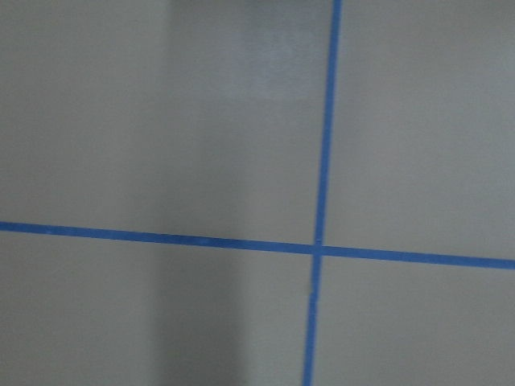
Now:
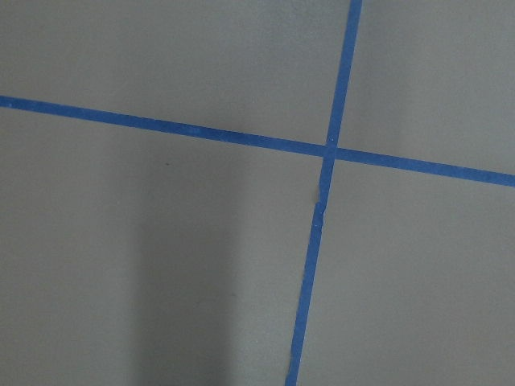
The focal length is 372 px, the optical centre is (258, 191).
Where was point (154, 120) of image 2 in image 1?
[170, 235]
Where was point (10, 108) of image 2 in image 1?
[49, 234]
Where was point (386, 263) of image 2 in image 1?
[375, 341]
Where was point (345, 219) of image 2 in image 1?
[336, 306]
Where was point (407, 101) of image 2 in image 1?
[375, 203]
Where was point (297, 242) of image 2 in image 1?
[297, 329]
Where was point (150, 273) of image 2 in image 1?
[173, 368]
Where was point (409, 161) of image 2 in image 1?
[382, 252]
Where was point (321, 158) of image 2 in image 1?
[310, 255]
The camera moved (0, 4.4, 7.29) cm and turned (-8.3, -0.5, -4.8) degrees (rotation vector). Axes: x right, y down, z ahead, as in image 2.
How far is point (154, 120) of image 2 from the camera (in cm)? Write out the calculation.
Same point in image 1: (170, 235)
Lens distortion: small
With the camera's turn undone = (170, 235) rotated by (8.3, 0.5, 4.8) degrees = (173, 174)
Disparity in y = 174 - 120 = 54 px
Pixels from centre = 174 - 191 = -17 px
Depth = (focal length · move down - pixels from centre · move ahead) / disparity = (372 · 4.4 - (-17) · 7.29) / 54 = (1636.8 - (-123.93)) / 54 = 1760.73 / 54 = 32.6 cm
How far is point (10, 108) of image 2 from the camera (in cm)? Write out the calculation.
Same point in image 1: (49, 234)
Lens distortion: small
With the camera's turn undone = (49, 234) rotated by (8.3, 0.5, 4.8) degrees = (53, 163)
Disparity in y = 163 - 108 = 55 px
Pixels from centre = 163 - 191 = -28 px
Depth = (focal length · move down - pixels from centre · move ahead) / disparity = (372 · 4.4 - (-28) · 7.29) / 55 = (1636.8 - (-204.12)) / 55 = 1840.92 / 55 = 33.5 cm
